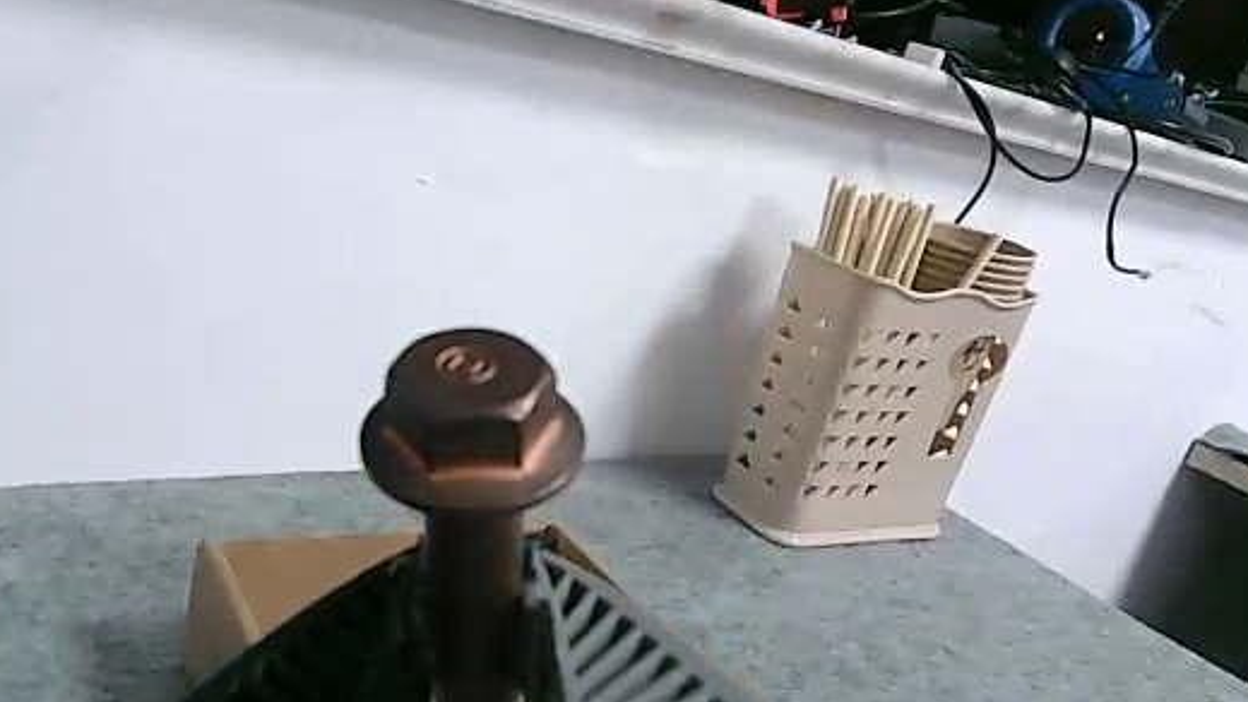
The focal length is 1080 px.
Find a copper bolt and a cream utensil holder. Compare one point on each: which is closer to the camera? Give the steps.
Copper bolt: pixel (472, 429), depth ≈ 9.6 cm
Cream utensil holder: pixel (876, 397), depth ≈ 62.3 cm
Compare the depths: 9.6 < 62.3
Closer to the camera: copper bolt
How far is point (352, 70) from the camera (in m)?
0.507
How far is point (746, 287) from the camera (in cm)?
71.6
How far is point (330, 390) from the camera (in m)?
0.576
